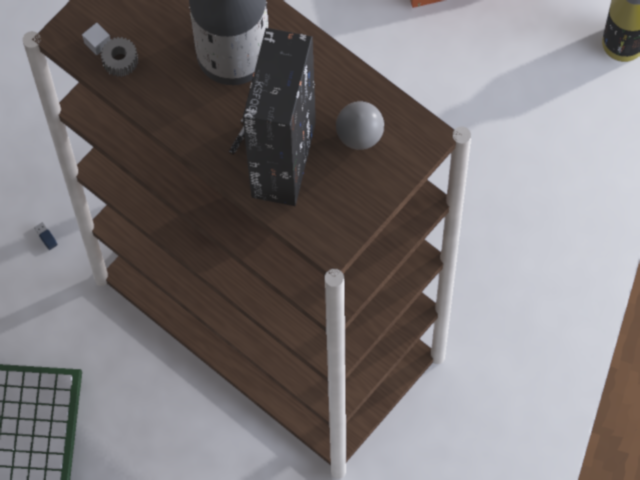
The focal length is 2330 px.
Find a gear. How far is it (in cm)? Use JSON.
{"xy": [115, 50], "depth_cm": 211.6}
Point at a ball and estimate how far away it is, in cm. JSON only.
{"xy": [359, 125], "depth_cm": 205.2}
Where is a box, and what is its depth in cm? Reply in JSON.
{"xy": [280, 116], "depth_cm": 190.6}
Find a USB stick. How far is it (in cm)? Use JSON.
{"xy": [46, 236], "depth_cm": 274.1}
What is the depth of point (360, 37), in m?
2.839
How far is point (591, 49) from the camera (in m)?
2.830
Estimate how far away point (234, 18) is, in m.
1.999
